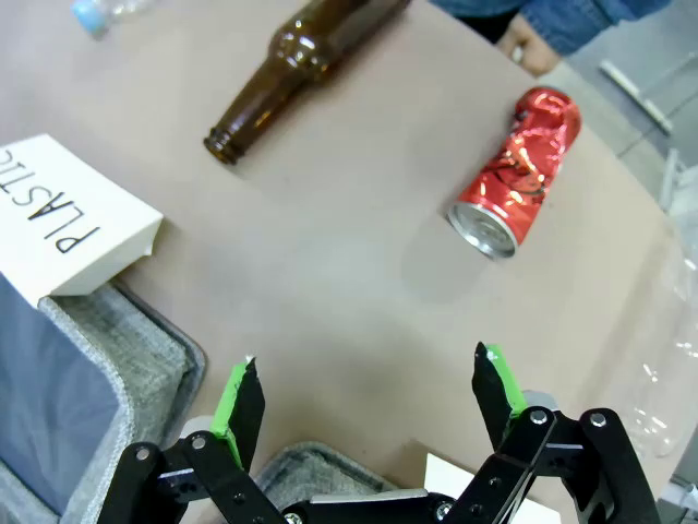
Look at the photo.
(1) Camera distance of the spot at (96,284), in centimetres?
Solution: 18 cm.
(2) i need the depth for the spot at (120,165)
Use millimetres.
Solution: About 244 mm from the camera.
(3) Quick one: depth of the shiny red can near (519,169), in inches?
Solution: Roughly 9 in.
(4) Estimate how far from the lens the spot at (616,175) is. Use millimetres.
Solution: It's 292 mm away.
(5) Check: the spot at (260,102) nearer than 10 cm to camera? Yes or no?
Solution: No.
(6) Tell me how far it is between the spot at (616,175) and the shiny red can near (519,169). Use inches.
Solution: Around 6 in, point to point.
